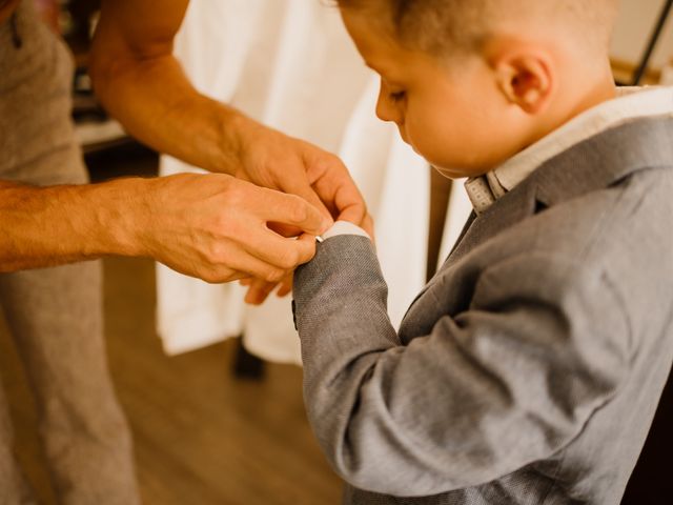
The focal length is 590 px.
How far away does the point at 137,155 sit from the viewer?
2291 millimetres

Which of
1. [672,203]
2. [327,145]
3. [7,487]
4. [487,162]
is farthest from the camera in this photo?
[327,145]

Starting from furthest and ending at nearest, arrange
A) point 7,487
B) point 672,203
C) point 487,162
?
point 7,487
point 487,162
point 672,203

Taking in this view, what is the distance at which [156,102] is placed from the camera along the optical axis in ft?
2.79

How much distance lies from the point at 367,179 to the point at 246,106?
0.93ft

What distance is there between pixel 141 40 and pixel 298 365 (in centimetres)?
87

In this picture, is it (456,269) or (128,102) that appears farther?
(128,102)

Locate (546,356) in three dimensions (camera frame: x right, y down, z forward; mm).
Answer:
(128, 63, 361)

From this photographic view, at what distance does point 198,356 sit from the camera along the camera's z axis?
1.45m

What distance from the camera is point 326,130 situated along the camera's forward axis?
1.03 m

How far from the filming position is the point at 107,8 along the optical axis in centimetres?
85

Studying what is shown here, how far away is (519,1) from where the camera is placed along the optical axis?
0.40 meters

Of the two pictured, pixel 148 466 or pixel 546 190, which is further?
pixel 148 466

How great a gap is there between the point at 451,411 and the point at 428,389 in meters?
0.02

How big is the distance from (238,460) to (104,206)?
77 cm

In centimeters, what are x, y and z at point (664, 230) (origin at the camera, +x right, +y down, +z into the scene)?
(21, -1, 38)

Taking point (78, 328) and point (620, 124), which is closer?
point (620, 124)

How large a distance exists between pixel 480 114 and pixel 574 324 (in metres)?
0.18

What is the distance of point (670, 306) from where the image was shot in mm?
388

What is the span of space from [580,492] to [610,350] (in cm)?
16

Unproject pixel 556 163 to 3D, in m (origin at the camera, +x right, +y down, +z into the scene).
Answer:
(0.16, -0.06, 0.42)

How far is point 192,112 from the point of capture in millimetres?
831

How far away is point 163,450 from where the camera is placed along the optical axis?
1.22 meters
